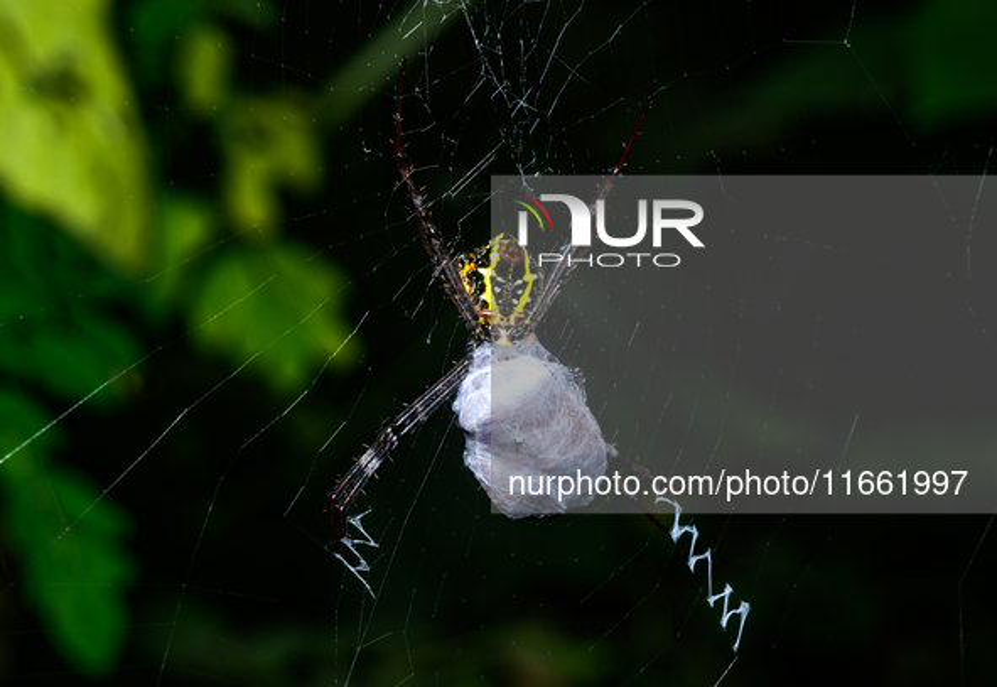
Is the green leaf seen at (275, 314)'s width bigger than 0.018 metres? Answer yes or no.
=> Yes
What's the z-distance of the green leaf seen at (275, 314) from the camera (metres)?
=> 0.132 metres
